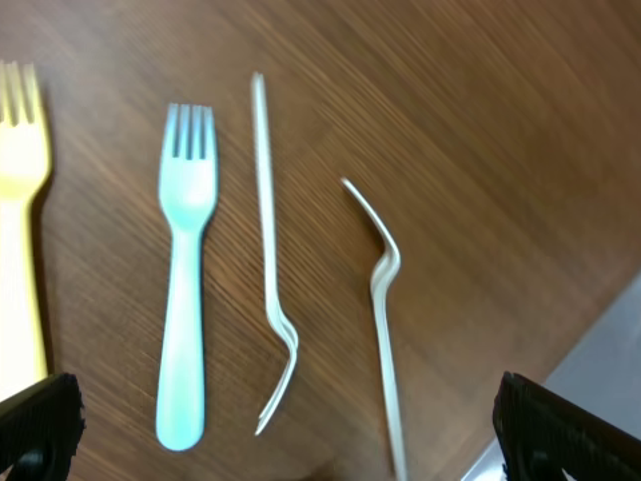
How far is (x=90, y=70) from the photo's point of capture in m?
0.187

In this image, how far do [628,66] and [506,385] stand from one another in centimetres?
27.1

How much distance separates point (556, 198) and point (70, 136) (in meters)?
0.263

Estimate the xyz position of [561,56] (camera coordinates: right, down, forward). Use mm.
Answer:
(140, -107, 261)

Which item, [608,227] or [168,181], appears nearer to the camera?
[168,181]

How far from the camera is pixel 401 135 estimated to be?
0.764 ft

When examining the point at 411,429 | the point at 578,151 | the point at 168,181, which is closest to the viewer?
the point at 168,181

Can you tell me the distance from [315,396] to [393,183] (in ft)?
0.387

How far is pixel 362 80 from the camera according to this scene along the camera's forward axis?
225mm

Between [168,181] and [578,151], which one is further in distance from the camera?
[578,151]

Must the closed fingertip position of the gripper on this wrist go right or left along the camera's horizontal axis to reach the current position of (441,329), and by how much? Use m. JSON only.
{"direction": "right", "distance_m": 0.074}

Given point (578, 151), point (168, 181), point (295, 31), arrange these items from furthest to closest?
point (578, 151)
point (295, 31)
point (168, 181)

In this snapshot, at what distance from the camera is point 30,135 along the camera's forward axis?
177mm

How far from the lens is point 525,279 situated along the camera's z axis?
0.259 meters

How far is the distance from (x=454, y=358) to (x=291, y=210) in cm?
12.4

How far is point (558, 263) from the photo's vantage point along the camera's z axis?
266 millimetres

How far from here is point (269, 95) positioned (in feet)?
0.693

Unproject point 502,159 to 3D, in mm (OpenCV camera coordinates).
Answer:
(102, -46, 252)

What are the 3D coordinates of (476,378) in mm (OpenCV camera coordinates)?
(88, 79, 252)

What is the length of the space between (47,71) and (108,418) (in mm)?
160

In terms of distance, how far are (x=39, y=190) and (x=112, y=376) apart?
9.0cm

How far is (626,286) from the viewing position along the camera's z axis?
0.282m

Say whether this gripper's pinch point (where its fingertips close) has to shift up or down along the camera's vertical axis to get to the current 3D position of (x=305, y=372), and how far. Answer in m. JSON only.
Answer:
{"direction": "down", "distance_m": 0.033}

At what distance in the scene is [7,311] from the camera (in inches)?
6.78

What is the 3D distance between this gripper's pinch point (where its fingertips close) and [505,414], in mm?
47

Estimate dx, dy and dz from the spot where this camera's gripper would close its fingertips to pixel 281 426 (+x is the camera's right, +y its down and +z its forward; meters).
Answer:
(-0.013, 0.061, 0.124)

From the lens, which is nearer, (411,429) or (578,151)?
(411,429)
